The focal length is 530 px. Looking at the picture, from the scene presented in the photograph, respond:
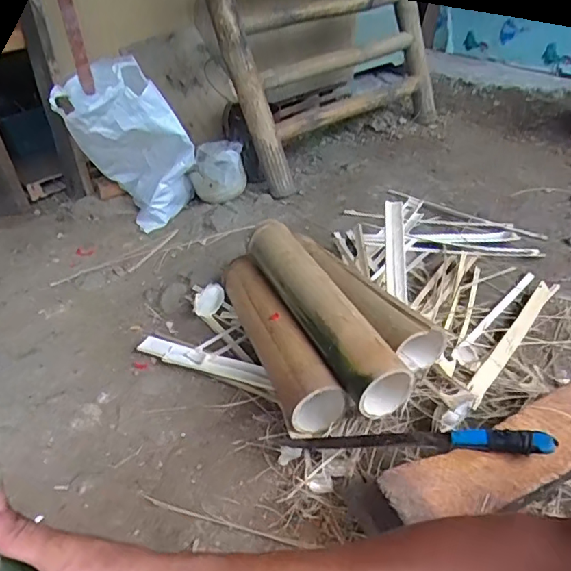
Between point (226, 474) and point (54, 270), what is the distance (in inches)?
32.65

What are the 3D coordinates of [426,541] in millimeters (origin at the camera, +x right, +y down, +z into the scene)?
(80, 145, 299)

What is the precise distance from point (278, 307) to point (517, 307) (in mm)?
564

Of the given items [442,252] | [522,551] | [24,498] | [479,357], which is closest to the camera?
[522,551]

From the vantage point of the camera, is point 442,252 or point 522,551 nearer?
point 522,551

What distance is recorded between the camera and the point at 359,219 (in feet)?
4.91

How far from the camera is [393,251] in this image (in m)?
1.17

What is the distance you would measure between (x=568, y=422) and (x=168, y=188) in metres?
1.13

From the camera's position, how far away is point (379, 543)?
30.7 centimetres

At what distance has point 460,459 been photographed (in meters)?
0.74

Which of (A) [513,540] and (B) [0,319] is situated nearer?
(A) [513,540]

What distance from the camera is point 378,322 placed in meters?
0.93

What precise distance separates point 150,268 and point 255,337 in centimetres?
51.3

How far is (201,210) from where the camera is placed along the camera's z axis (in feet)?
5.24

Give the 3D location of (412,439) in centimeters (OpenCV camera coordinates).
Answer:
(18.9, 22.8, 78.2)

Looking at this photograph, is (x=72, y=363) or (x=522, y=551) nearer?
(x=522, y=551)

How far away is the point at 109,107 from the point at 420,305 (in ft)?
2.89

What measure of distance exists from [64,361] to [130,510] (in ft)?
1.34

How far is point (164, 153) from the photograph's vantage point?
1.46 metres

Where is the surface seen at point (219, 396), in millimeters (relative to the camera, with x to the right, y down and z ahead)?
(-128, 215, 1019)

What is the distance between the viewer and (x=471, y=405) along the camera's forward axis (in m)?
0.90

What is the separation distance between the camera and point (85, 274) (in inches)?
54.28

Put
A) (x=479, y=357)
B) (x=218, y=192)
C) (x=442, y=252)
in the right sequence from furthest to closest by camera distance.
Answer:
(x=218, y=192), (x=442, y=252), (x=479, y=357)
